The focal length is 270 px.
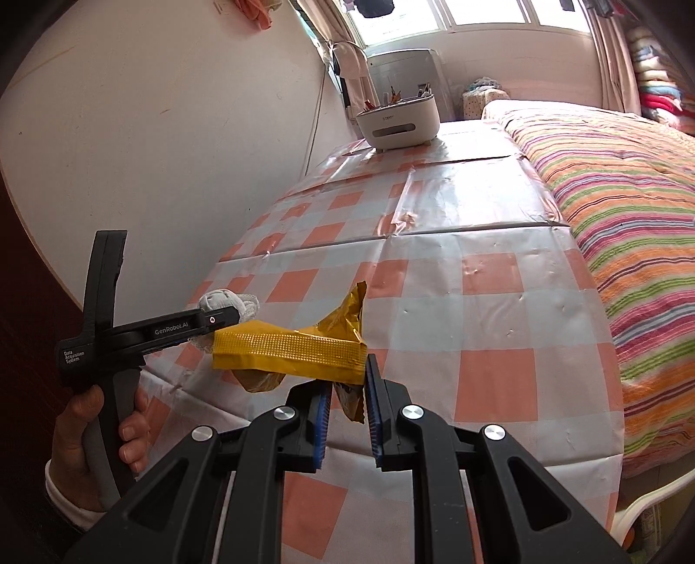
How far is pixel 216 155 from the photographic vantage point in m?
0.64

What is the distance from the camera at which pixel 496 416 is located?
0.448ft

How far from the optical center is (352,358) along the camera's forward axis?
97 millimetres

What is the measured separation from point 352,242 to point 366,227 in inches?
1.38

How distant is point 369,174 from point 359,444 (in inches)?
20.01

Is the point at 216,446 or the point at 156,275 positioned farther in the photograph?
the point at 156,275

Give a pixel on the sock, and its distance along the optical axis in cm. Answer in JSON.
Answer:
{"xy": [224, 300], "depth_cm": 24.9}

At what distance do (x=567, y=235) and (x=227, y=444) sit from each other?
32.8cm

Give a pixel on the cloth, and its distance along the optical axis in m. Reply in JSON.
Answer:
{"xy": [456, 260], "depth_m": 0.249}

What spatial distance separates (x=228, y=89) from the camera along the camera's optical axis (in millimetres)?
625

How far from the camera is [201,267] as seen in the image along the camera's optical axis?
0.64 meters

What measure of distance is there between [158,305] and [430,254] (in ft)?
1.99

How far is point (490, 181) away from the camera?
34.0 centimetres

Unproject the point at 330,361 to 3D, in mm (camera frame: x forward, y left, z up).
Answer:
(94, 6, -24)

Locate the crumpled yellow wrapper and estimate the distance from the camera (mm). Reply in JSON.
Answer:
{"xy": [300, 347], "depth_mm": 94}

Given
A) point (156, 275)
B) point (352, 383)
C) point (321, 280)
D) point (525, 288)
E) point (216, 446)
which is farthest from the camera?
point (156, 275)

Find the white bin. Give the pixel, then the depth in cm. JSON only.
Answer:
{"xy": [398, 117], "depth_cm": 52.3}

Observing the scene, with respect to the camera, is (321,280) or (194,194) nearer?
(321,280)

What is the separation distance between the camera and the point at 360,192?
461 mm

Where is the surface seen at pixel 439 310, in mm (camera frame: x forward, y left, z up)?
(215, -77, -13)

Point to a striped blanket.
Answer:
[617,191]

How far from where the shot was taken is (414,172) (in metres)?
0.45
